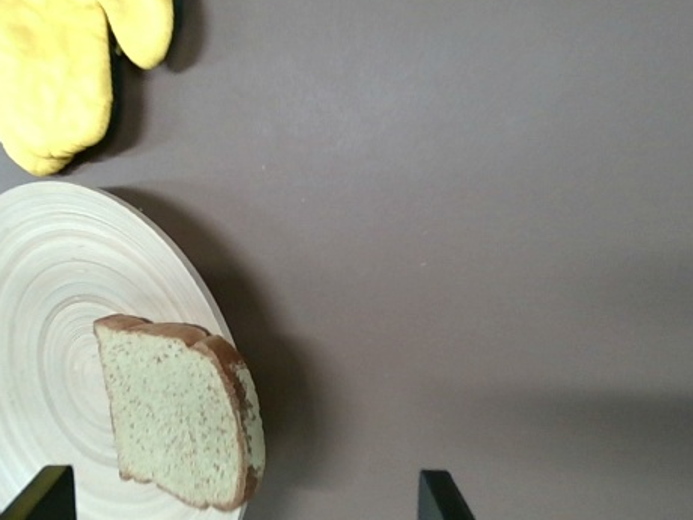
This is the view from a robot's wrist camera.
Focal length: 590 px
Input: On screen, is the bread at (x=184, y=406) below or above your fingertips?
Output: Above.
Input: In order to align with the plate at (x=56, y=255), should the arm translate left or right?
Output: Left.
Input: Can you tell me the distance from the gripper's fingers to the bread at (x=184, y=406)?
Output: 18.9 centimeters.
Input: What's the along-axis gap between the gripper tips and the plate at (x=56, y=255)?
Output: 26.0 centimeters.
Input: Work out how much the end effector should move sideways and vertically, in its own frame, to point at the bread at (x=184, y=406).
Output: Left: 5.0 centimeters; down: 4.2 centimeters.
